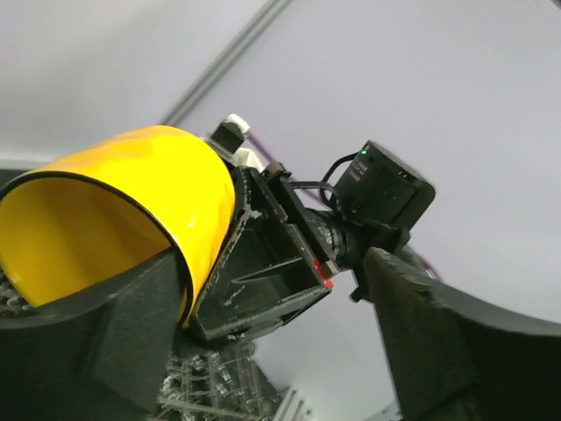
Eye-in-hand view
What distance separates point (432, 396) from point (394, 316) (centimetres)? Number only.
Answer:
3.2
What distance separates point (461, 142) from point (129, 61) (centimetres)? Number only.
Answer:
68.4
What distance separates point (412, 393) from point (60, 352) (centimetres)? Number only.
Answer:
9.7
